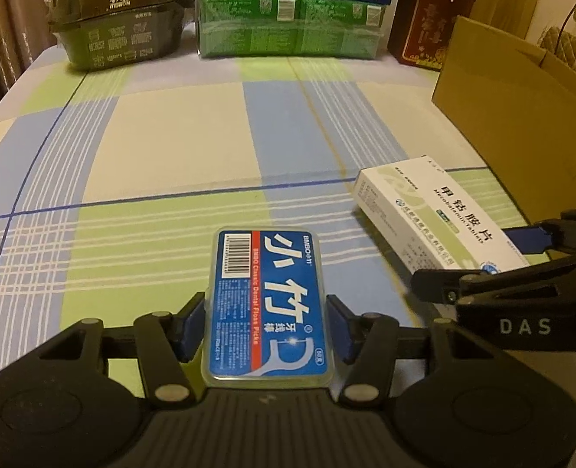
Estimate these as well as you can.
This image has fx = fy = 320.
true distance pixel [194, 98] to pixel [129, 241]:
189 mm
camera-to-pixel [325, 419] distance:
55 mm
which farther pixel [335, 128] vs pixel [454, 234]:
pixel [335, 128]
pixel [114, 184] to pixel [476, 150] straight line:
374 mm
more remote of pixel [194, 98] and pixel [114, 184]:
pixel [194, 98]
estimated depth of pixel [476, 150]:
322 mm
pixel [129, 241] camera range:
202 mm
